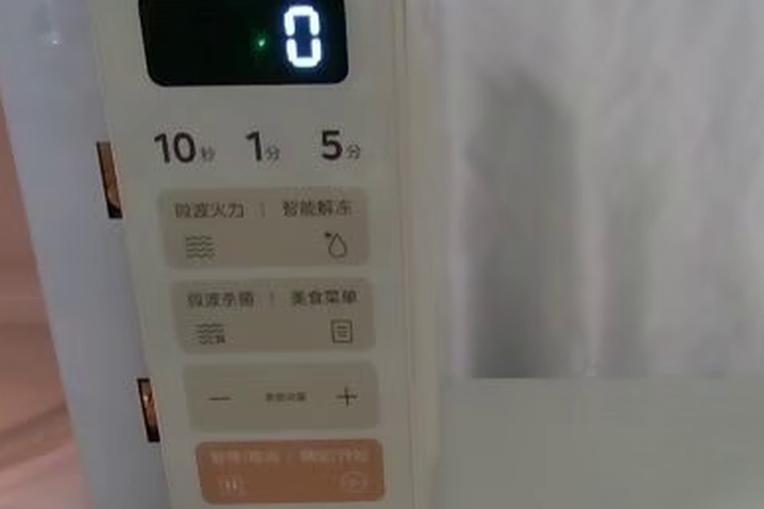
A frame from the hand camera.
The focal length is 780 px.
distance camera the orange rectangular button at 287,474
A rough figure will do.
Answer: around 25 centimetres
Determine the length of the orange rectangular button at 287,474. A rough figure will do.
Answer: around 6 centimetres
